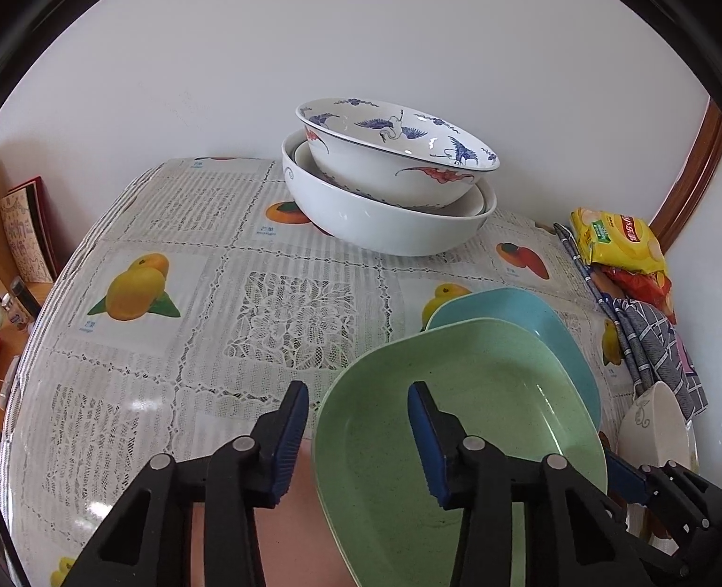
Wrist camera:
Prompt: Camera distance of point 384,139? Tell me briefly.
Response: Close to 29.5 cm.

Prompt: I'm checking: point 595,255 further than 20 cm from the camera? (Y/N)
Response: Y.

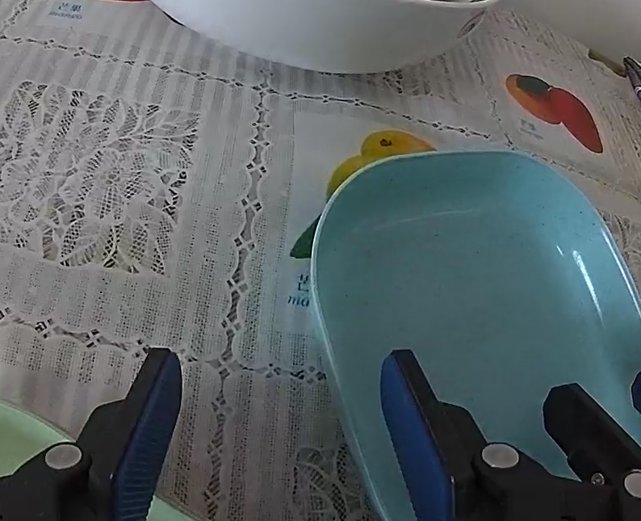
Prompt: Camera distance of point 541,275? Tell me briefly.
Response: Close to 19.0 cm.

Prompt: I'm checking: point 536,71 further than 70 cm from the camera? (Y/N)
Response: N.

